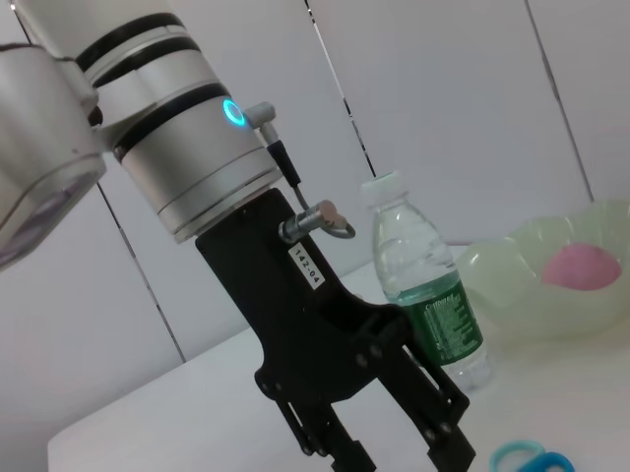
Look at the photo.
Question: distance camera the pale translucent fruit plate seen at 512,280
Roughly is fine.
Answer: approximately 60 centimeters

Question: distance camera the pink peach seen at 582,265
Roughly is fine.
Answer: approximately 50 centimeters

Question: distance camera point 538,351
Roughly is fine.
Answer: approximately 48 centimeters

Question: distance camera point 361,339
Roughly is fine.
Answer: approximately 26 centimeters

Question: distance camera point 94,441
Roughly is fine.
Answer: approximately 70 centimeters

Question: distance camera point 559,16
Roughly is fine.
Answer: approximately 59 centimeters

